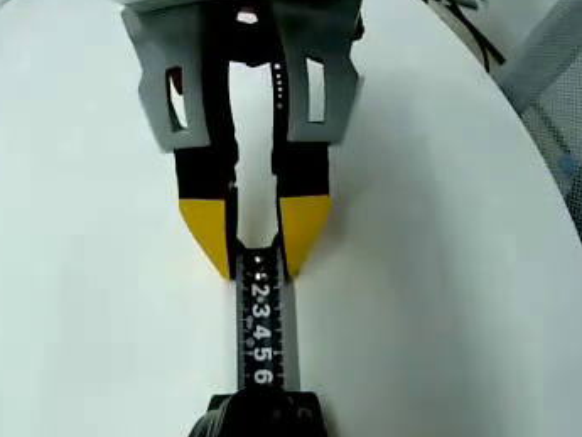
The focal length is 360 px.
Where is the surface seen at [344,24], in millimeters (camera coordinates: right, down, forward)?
(21, -74, 119)

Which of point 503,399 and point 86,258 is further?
point 86,258

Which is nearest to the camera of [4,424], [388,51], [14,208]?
[4,424]

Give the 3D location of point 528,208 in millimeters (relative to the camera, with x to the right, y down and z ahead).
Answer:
(170, -17, 217)

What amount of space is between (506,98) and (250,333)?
332mm

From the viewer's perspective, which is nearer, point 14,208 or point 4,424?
point 4,424

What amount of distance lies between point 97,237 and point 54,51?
1.187ft

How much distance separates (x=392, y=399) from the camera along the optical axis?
155 millimetres

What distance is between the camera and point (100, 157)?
0.242 m

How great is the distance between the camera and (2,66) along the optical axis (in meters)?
0.392

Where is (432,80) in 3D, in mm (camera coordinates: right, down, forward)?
(127, -130, 290)

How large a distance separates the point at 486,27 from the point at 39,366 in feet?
8.061

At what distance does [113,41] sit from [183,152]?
0.327 metres

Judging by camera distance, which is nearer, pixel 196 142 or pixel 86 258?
pixel 196 142

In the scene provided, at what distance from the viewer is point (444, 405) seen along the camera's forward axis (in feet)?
0.500

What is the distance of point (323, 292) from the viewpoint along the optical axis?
184 millimetres

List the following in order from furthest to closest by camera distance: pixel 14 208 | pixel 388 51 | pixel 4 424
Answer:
pixel 388 51 → pixel 14 208 → pixel 4 424

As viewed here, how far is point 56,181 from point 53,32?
15.32 inches

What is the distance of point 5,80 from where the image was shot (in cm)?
35.8

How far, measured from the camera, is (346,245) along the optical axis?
200 mm

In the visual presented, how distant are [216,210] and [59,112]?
24.8cm

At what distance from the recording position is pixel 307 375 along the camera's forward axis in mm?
160

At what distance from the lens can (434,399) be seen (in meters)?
0.154
